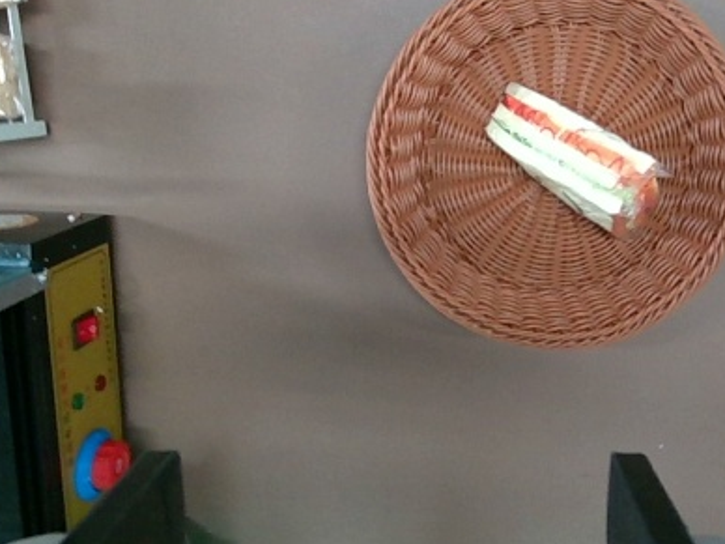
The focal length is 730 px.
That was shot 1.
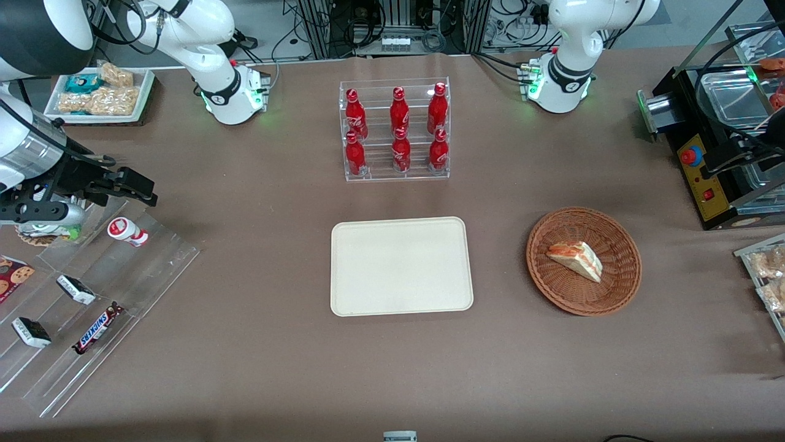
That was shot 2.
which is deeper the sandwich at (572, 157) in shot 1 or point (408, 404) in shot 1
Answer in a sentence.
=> Ranking the sandwich at (572, 157) in shot 1 and point (408, 404) in shot 1 by depth, the farther comes out as point (408, 404) in shot 1.
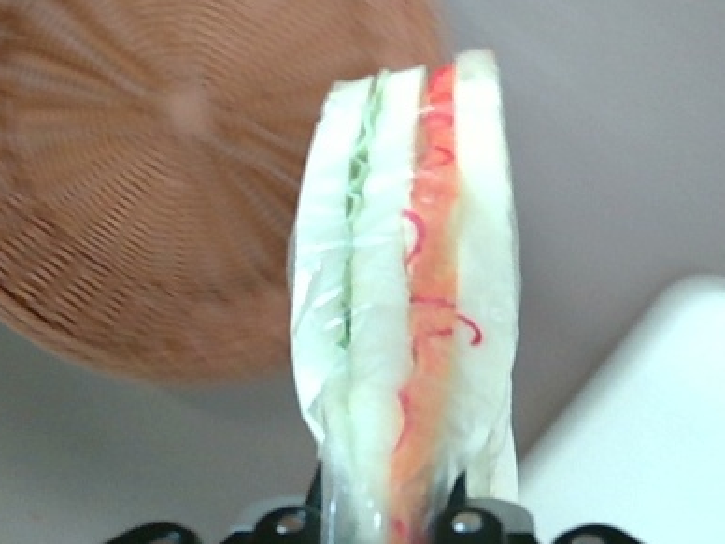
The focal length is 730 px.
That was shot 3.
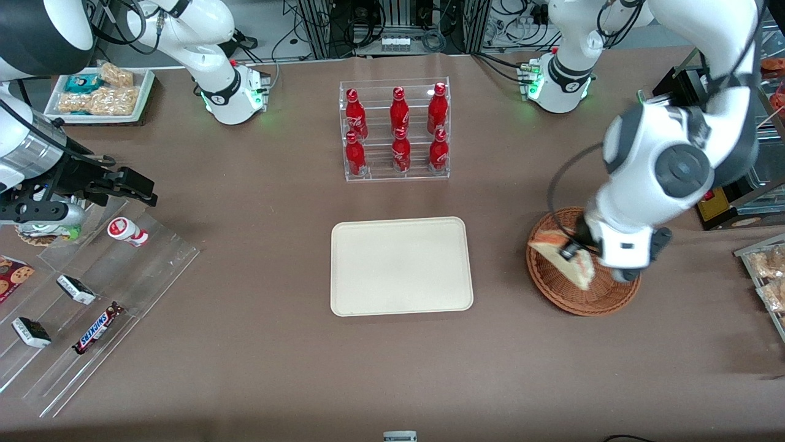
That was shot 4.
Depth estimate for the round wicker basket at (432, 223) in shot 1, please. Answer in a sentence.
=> The round wicker basket at (432, 223) in shot 1 lies at roughly 0.600 m from the camera.
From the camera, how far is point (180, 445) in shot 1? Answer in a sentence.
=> Measured from the camera, point (180, 445) in shot 1 is 0.717 m away.
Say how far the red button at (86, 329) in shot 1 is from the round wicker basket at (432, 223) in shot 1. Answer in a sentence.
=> The 3D distance between the red button at (86, 329) in shot 1 and the round wicker basket at (432, 223) in shot 1 comes to 0.297 m.
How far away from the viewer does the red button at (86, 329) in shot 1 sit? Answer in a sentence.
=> The red button at (86, 329) in shot 1 appears at a camera distance of 0.630 m.
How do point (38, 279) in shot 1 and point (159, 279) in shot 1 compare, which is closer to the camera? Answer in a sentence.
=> From the camera's viewpoint, the closer of point (38, 279) in shot 1 and point (159, 279) in shot 1 is point (38, 279) in shot 1.
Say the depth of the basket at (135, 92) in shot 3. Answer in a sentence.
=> Along the camera's viewing axis, the basket at (135, 92) in shot 3 is 0.427 m out.
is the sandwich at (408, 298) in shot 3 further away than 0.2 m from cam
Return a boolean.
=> False
